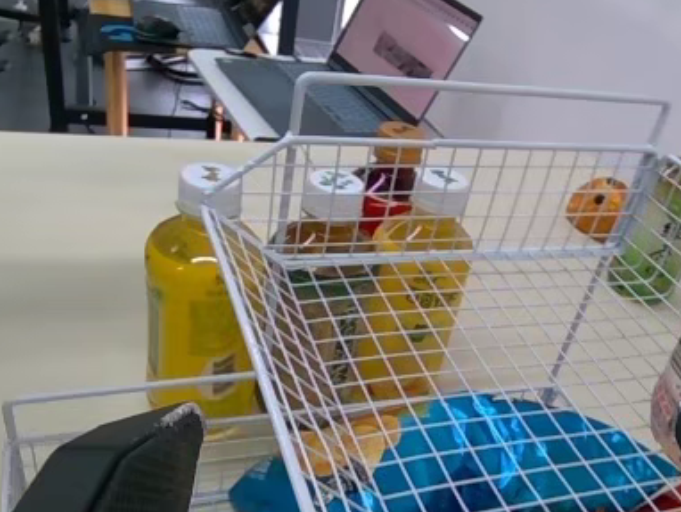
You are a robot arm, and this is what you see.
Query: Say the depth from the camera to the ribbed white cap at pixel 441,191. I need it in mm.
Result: 364 mm
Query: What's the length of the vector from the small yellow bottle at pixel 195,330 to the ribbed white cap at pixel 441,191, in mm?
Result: 144 mm
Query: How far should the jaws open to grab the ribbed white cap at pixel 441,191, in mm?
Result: 27 mm
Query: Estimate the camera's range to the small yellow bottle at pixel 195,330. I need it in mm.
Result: 345 mm
